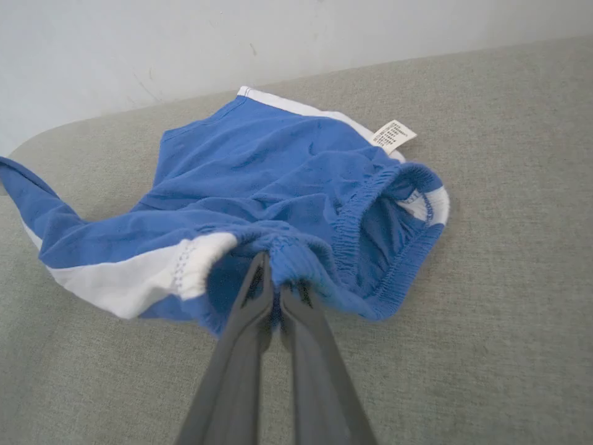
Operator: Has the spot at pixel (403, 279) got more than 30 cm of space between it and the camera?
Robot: no
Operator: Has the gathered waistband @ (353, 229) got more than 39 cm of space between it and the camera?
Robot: no
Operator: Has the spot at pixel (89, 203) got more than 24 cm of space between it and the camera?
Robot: yes
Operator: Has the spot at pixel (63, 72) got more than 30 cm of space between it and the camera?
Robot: yes
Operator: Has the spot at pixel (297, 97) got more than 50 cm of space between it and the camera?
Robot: no
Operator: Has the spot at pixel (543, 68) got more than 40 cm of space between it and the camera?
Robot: no
